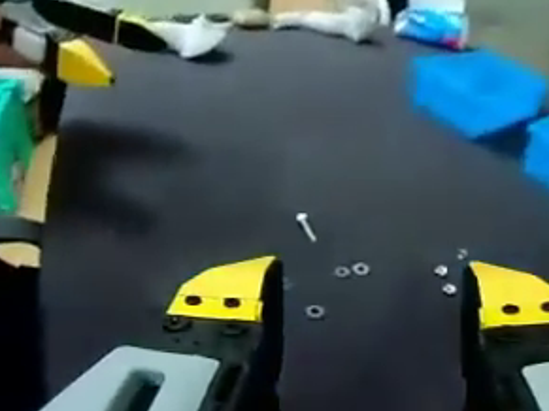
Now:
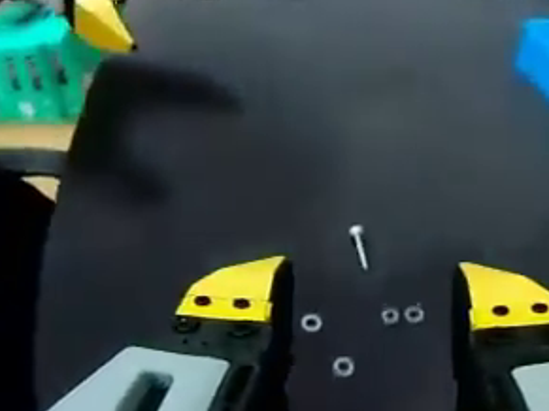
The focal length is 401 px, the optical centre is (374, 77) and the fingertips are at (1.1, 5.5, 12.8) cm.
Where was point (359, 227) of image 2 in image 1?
[304, 215]
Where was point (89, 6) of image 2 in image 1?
[73, 48]
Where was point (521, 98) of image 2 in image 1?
[420, 122]
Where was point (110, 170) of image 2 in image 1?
[87, 208]
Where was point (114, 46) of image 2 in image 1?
[95, 82]
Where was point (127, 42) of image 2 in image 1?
[106, 76]
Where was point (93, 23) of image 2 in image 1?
[77, 63]
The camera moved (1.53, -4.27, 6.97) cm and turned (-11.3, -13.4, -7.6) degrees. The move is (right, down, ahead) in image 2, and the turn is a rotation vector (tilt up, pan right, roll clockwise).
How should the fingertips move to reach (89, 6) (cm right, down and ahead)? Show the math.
Match in image 1: (73, 48)
Lens distortion: too large to triangulate
Depth: about 18.6 cm
Right of the camera: about -16.5 cm
Down from the camera: about -4.1 cm
From the fingertips = (right, down, depth) - fingertips = (-16.5, -4.1, 18.6) - (1.1, 5.5, 12.8) = (-17.6, -9.6, 5.8) cm
Between the fingers? no
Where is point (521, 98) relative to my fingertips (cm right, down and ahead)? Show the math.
Match in image 1: (420, 122)
Lens distortion: small
With the camera's turn undone = (420, 122) rotated by (11.3, 13.4, 7.6) degrees = (518, 55)
Shift in y = 55 - 98 = -43 px
Pixels from centre = 55 - 77 = -22 px
Depth = (focal length * move down - pixels from centre * move ahead) / shift = (401 * (-4.27) - (-22) * 6.97) / (-43) = (-1712.27 - (-153.34)) / (-43) = -1558.93 / (-43) = 36.3 cm
Right of the camera: about 13.9 cm
Down from the camera: about 2.1 cm
From the fingertips = (right, down, depth) - fingertips = (13.9, 2.1, 36.3) - (1.1, 5.5, 12.8) = (12.8, -3.4, 23.5) cm
Between the fingers? no
